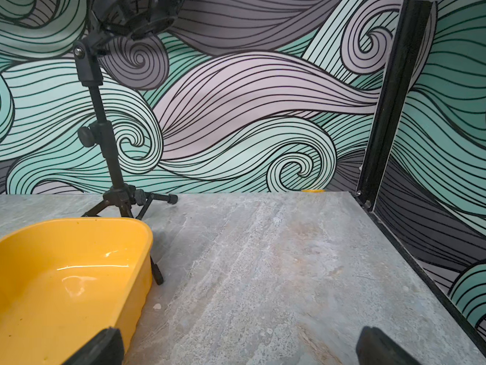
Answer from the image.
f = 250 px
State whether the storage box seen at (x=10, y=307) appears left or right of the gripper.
My answer: left.

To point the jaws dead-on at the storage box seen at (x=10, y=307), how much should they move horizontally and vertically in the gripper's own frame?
Go 9.1in to the left and 4.5in down.

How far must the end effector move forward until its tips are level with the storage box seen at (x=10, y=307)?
That'd be 4.5in.

